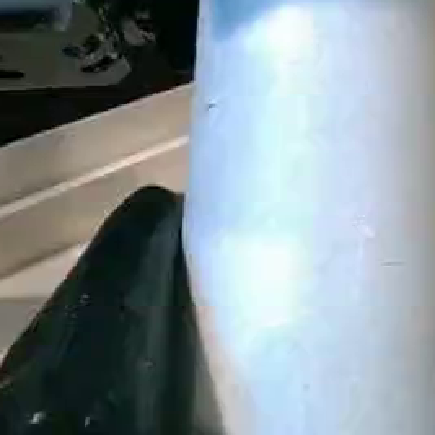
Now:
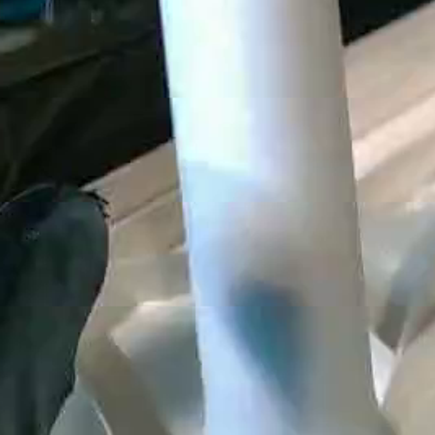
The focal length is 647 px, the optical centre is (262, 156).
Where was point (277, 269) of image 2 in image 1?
out of view
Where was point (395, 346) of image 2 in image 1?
out of view
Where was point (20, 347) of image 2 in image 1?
on the gripper
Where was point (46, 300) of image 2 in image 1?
on the gripper
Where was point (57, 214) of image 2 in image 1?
on the gripper
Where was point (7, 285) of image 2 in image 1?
on the gripper
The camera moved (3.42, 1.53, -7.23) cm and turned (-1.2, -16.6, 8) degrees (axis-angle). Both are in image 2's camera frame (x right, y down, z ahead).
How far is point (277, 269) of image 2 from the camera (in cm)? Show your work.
Match in image 1: out of view, so can't triangulate
Estimated depth ~ 11.6 cm
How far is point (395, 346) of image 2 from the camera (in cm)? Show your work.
Match in image 1: out of view, so can't triangulate
Estimated depth ~ 27.6 cm
